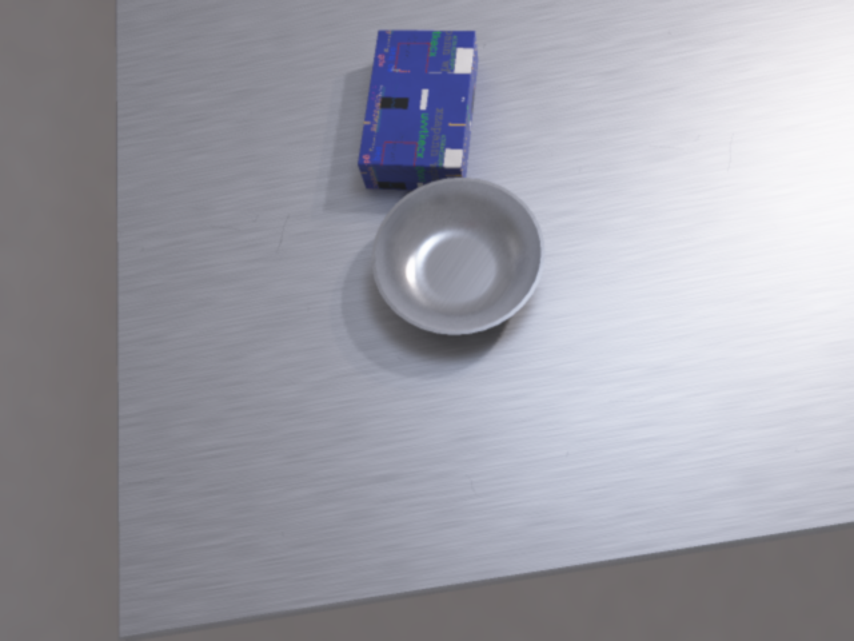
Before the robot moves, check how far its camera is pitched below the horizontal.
67°
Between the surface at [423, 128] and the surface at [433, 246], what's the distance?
97 millimetres
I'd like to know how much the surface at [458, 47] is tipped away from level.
0°
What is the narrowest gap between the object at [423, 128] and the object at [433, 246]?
5 millimetres
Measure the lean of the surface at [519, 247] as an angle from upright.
48°
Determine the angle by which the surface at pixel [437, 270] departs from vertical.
90°
